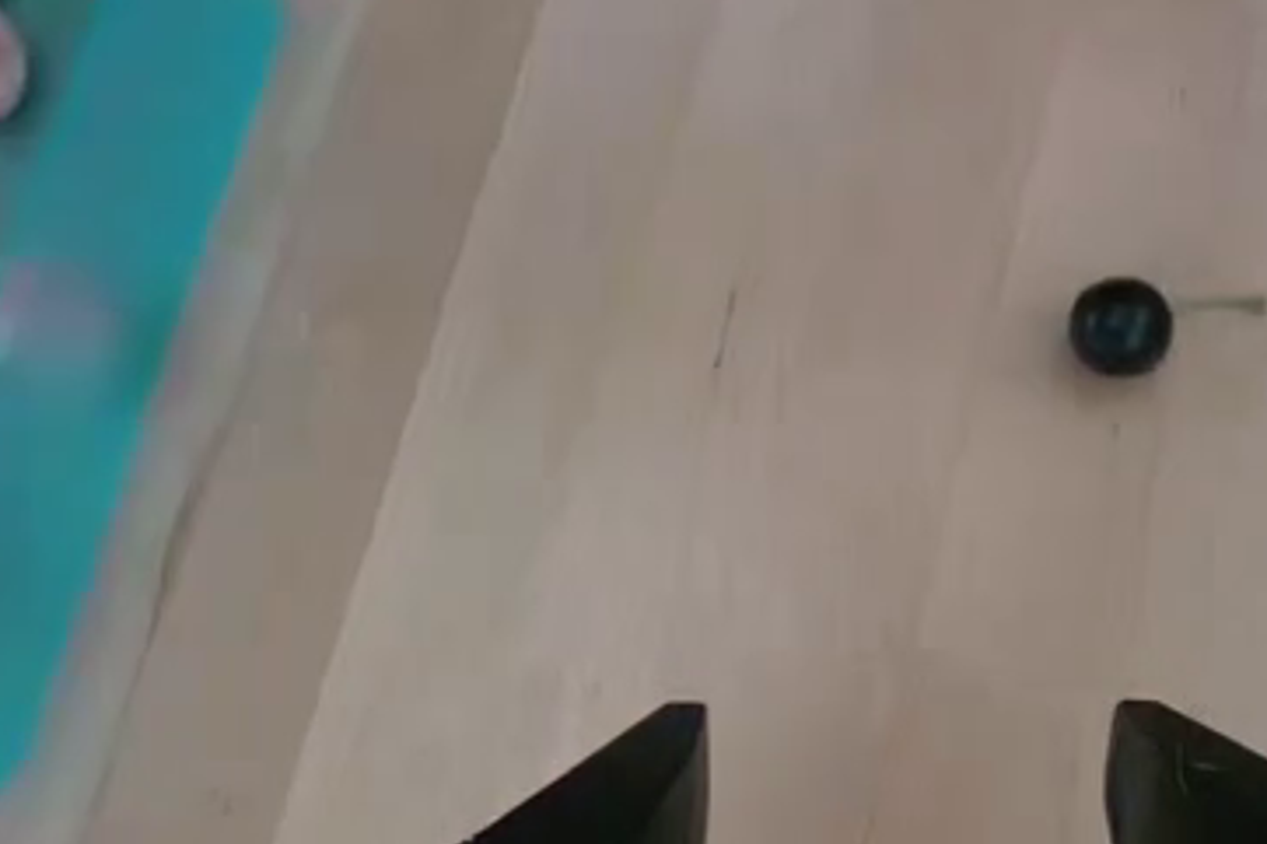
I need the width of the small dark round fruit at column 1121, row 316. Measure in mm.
24
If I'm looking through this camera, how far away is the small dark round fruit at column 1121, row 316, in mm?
275
